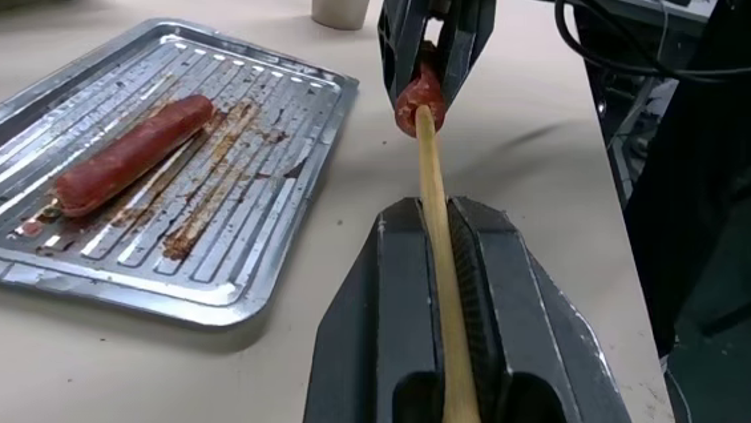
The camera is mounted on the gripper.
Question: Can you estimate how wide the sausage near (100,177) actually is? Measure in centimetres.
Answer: 1.7 cm

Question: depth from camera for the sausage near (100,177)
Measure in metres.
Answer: 0.194 m

